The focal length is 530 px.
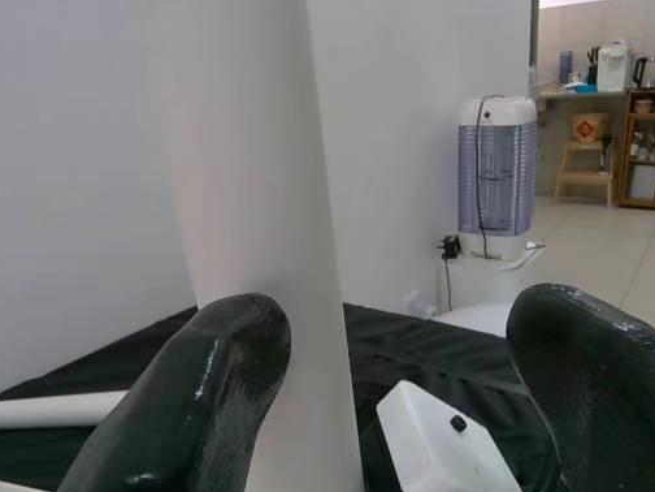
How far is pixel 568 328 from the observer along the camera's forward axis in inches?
3.17

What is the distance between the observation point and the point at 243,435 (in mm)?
77

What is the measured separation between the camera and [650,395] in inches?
2.41

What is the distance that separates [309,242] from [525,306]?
0.043 metres

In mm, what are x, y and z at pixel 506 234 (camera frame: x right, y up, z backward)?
(418, 25, -1210)

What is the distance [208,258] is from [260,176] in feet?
0.065

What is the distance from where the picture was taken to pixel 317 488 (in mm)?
115

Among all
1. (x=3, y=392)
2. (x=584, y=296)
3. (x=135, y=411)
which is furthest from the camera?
(x=3, y=392)

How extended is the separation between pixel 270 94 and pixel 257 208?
0.021 meters

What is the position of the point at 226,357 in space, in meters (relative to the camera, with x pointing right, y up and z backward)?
(-0.014, -0.015, -0.071)

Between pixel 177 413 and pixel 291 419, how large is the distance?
53mm

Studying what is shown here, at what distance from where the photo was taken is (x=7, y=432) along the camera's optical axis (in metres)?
0.525

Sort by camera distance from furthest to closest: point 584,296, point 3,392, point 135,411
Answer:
1. point 3,392
2. point 584,296
3. point 135,411

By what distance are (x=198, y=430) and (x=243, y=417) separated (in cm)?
1.8

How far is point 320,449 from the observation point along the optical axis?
0.371 ft

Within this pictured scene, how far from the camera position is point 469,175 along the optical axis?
1.210m

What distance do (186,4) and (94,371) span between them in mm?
591

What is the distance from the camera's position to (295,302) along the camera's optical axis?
0.104 meters

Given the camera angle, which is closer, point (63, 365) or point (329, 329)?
point (329, 329)

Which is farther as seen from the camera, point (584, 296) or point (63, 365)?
point (63, 365)

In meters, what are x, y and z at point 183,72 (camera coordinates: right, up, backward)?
(-0.025, 0.030, -0.094)

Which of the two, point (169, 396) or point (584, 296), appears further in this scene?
point (584, 296)

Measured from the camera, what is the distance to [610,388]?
6.7cm
